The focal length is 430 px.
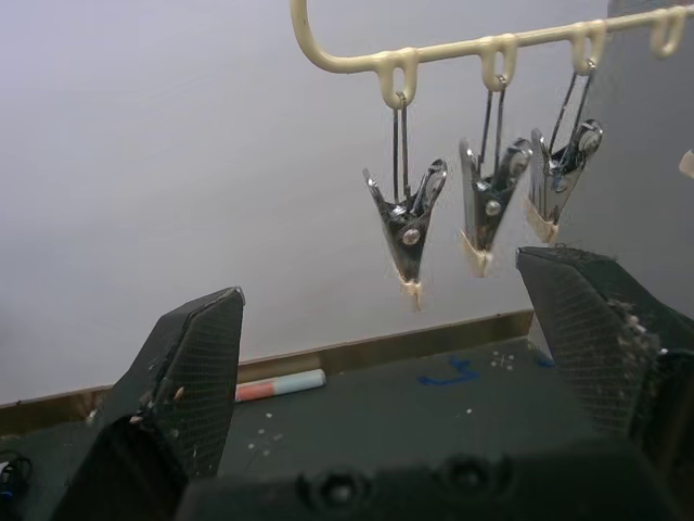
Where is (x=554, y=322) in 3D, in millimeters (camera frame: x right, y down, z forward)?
(43, 14, 91)

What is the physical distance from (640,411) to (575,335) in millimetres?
18

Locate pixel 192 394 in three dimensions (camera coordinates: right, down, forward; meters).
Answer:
(-0.028, 0.024, 0.075)

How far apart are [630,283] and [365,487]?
2.24 inches

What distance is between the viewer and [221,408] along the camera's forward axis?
8.7 centimetres

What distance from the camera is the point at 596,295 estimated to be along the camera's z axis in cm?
7.3

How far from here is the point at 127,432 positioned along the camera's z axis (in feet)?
0.206

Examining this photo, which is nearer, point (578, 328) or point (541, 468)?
point (541, 468)

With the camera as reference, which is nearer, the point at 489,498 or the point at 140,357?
the point at 489,498

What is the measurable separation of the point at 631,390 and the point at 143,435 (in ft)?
0.250

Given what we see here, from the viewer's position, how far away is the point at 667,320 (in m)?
0.066

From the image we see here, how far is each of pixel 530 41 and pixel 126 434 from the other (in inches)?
6.01

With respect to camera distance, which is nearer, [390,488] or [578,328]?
[390,488]

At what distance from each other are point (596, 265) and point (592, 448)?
1.48 inches

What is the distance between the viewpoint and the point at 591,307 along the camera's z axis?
7.5 cm

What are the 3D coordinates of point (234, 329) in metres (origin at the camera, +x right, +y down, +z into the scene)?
(-0.029, 0.018, 0.105)

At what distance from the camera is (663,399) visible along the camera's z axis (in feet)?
0.208

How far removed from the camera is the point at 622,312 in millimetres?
69

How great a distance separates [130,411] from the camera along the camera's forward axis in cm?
6.2

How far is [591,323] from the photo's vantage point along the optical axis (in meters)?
0.075
